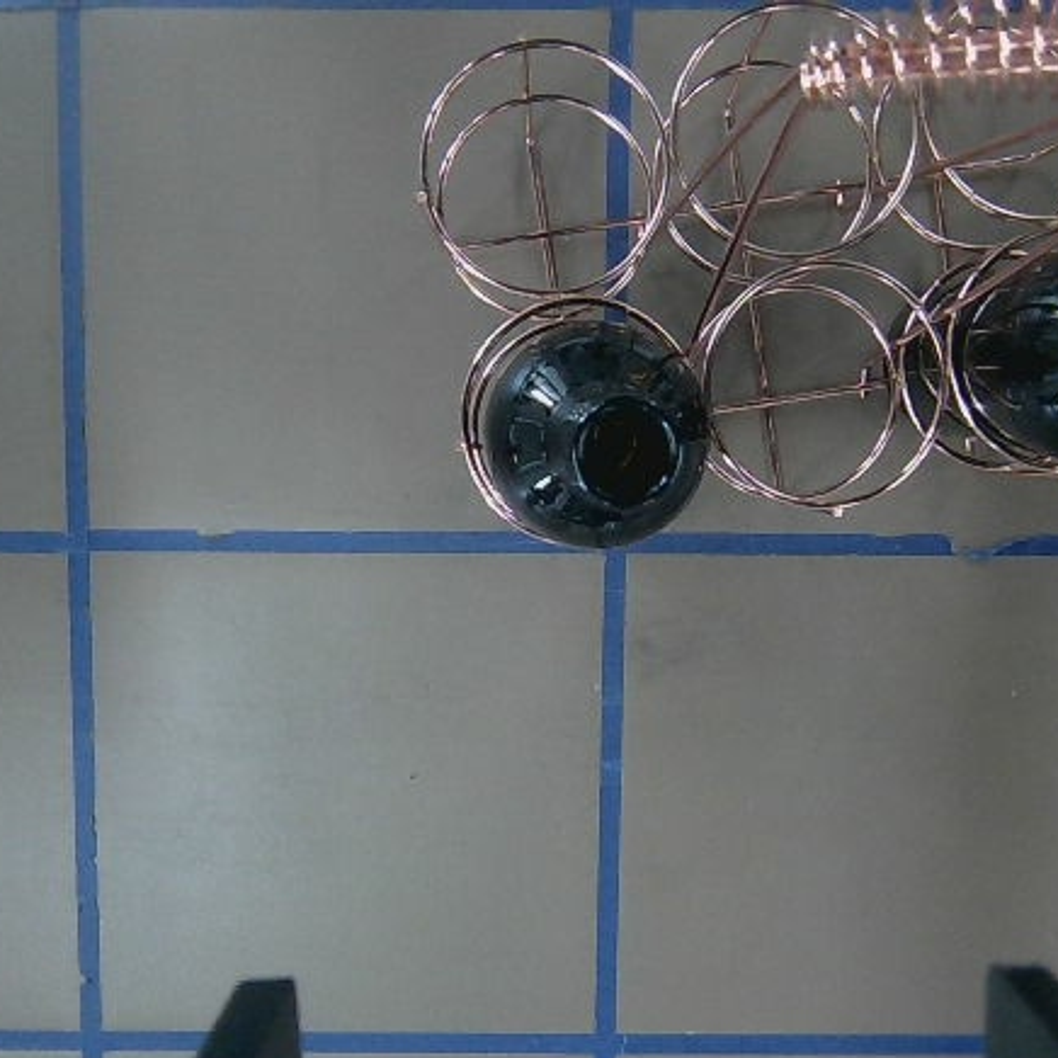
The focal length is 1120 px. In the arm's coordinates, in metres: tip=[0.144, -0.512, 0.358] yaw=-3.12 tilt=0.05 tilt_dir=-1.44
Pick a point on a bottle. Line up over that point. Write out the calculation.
Bottle: at (598, 418)
Spot straight below the gripper: (585, 680)
Offset right in the picture ≈ -0.001 m
Offset up in the picture ≈ 0.093 m
Picture right, in the arm's axes = (cos(yaw), sin(yaw)) = (cos(-3.12), sin(-3.12)) = (-1.000, -0.022)
Picture up, in the arm's axes = (-sin(yaw), cos(yaw)) = (0.022, -1.000)
Move = offset right × picture right + offset up × picture up = -0.001 × (-1.000, -0.022) + 0.093 × (0.022, -1.000) = (0.003, -0.093) m
Goal = tip + move = (0.144, -0.512) + (0.003, -0.093) = (0.147, -0.605) m
Length of the move = √(0.003² + (-0.093)²) = 0.093 m
Lined up to begin with (within 0.02 m)? 0.093 ≥ 0.02, so no
